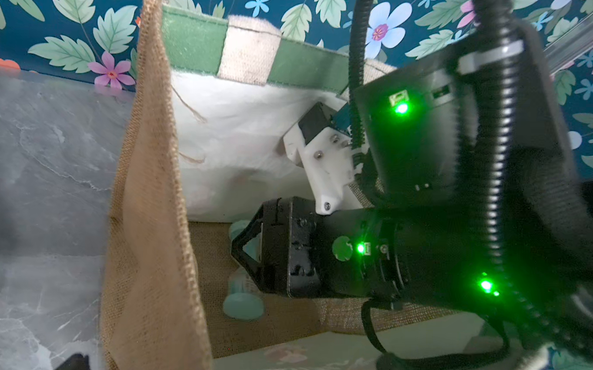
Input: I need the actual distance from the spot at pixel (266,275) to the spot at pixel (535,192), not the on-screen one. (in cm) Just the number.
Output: 13.6
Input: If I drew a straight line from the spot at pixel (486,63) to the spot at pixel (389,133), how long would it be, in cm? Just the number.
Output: 3.8
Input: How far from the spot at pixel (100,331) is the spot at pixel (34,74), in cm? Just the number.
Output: 32.5
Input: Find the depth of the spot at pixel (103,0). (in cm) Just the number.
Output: 31.4
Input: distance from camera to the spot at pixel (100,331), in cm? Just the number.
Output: 22.9
